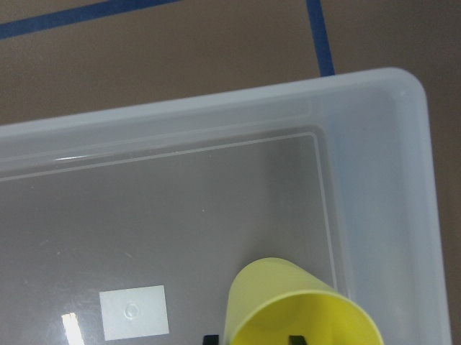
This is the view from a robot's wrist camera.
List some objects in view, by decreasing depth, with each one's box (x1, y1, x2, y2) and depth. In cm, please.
- clear plastic bin: [0, 69, 451, 345]; 23.4 cm
- yellow plastic cup: [224, 258, 383, 345]; 16.2 cm

